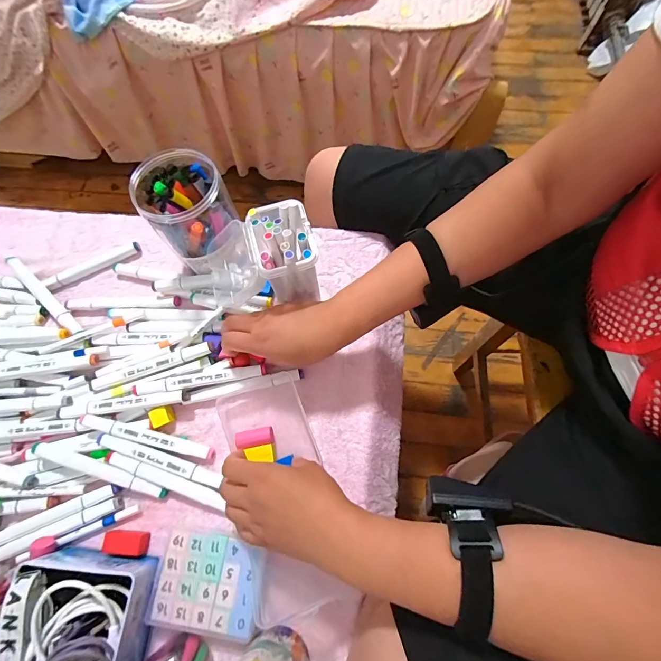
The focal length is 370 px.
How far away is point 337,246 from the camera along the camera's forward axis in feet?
1.732

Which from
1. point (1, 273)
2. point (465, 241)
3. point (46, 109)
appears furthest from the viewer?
point (46, 109)

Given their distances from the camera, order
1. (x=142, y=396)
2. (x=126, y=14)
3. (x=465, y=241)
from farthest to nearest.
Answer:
(x=126, y=14)
(x=142, y=396)
(x=465, y=241)

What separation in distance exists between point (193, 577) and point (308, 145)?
970 millimetres

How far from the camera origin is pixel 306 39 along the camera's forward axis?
762 millimetres

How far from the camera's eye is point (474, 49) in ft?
2.433

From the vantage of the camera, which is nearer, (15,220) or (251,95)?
(15,220)

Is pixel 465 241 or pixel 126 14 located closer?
pixel 465 241

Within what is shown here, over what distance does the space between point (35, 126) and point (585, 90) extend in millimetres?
1732

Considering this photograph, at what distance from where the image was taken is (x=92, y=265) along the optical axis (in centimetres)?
53.2

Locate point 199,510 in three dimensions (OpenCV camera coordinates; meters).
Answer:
(-0.146, 0.201, 0.421)

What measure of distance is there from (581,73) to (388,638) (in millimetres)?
1710

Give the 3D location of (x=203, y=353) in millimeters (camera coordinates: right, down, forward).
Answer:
(-156, 29, 459)

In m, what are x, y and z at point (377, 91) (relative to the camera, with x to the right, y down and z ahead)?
(0.108, -0.544, 0.828)

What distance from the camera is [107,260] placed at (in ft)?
1.746

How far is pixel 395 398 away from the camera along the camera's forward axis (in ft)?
1.524

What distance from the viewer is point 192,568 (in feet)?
1.260

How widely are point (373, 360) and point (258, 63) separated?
0.742 meters

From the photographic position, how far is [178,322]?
490 mm

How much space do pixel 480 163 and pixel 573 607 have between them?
0.436 metres

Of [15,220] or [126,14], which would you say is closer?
[15,220]

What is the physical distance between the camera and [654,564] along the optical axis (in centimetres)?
24.5

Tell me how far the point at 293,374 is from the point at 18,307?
0.392m
